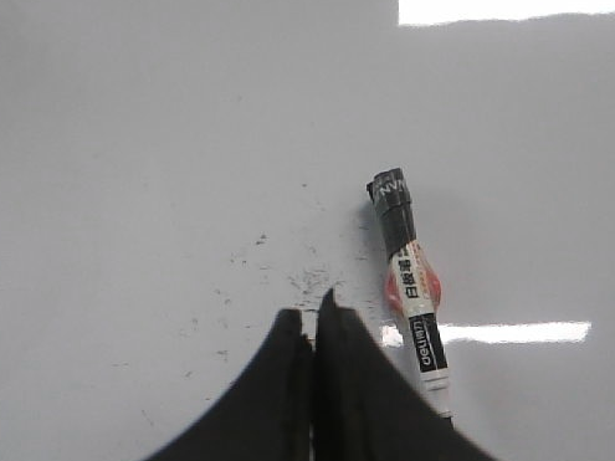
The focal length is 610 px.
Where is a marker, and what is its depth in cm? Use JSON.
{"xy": [411, 283], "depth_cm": 31.7}
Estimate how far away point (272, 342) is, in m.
0.097
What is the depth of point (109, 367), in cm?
33.7
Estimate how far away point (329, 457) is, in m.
0.095
